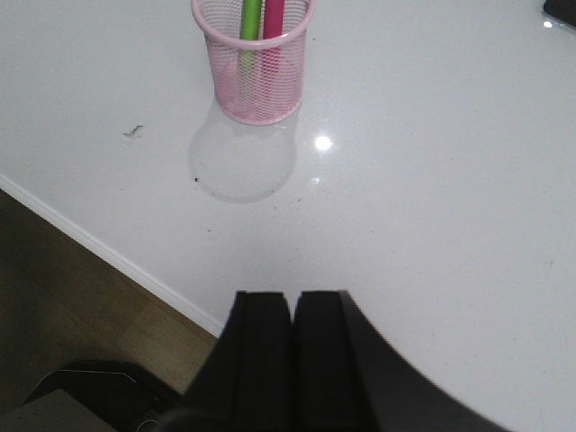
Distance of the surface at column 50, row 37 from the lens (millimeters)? 437 millimeters.
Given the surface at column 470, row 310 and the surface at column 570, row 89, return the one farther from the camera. The surface at column 570, row 89.
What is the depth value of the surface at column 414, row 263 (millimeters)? 345 millimeters.
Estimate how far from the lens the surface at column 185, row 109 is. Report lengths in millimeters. 403 millimeters.
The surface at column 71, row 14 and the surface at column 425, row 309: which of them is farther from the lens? The surface at column 71, row 14.
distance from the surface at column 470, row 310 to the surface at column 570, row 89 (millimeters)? 241 millimeters.
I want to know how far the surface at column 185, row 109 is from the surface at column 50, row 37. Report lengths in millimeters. 162 millimeters.
